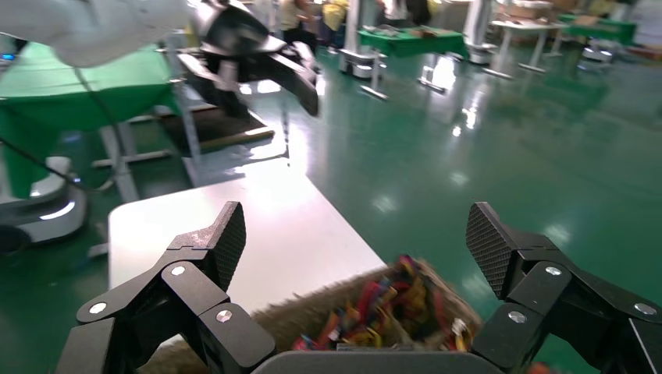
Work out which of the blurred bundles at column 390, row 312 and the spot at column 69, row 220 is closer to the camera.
the blurred bundles at column 390, row 312

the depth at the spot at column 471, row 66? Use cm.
That's 502.0 cm.

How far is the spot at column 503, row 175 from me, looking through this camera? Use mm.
The depth is 2497 mm.

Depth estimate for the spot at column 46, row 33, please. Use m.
Approximately 0.466 m.

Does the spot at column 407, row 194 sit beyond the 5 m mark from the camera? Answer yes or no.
no

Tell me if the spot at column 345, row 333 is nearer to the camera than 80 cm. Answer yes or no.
yes

